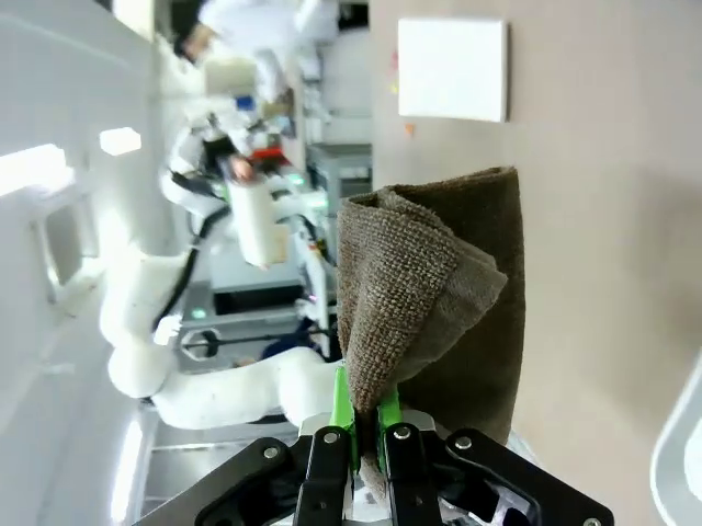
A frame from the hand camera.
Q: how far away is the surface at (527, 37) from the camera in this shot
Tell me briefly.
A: Estimated at 12 inches.
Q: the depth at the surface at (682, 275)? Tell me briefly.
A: 8 inches, roughly.
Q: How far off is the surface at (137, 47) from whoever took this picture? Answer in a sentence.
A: Its depth is about 162 inches.
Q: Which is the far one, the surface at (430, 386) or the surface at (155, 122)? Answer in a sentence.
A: The surface at (155, 122) is the more distant one.
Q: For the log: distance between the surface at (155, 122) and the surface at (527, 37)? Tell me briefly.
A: Best guess: 210 inches.
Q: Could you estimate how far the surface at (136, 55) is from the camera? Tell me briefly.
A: About 160 inches.
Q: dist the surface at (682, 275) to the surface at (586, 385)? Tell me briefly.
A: Somewhere around 6 inches.
